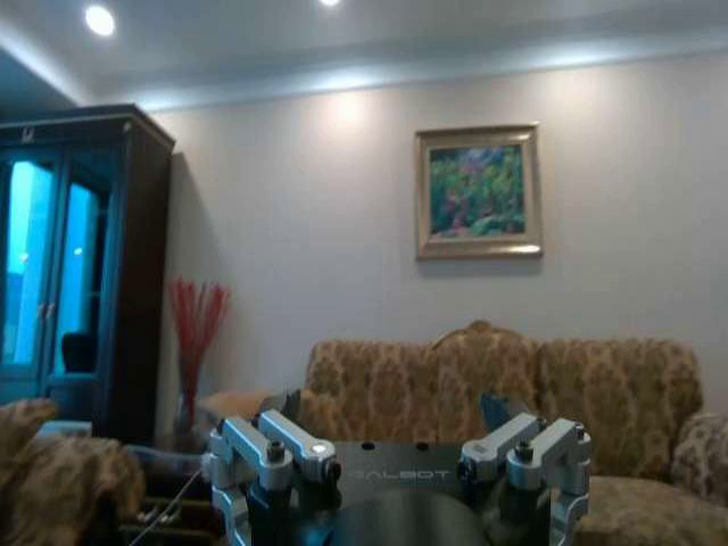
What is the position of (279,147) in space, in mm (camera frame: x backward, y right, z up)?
(-2627, -630, 691)

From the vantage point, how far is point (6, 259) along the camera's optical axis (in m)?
2.356

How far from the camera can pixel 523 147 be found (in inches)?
91.91

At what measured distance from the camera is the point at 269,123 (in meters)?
2.668

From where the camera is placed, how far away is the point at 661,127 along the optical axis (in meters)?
2.256

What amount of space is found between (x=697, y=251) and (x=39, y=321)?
3.939 meters

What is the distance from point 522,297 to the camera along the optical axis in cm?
225.0

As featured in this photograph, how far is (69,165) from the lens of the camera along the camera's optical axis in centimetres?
236.8

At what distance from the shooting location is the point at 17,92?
2650 millimetres

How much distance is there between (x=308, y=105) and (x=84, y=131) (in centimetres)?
143.5

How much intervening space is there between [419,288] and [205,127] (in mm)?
1826

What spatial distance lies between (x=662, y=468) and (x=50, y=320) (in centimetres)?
335.4

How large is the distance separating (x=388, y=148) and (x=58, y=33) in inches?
91.96

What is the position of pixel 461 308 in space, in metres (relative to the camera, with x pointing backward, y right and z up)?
(-2.293, 0.582, -0.150)

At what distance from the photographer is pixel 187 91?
2.802m

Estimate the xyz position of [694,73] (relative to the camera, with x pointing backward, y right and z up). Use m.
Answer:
(-2.273, 2.025, 0.941)

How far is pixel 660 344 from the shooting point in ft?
6.041

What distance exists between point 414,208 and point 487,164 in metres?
0.509
